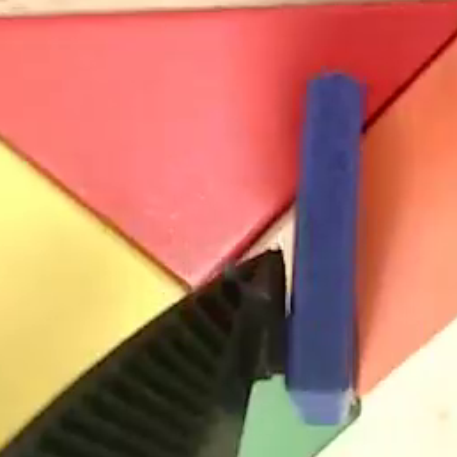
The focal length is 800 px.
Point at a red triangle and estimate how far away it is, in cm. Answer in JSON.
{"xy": [163, 116], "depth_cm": 13.1}
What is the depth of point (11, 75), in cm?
13.1
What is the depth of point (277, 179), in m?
0.13
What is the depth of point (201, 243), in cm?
13.9
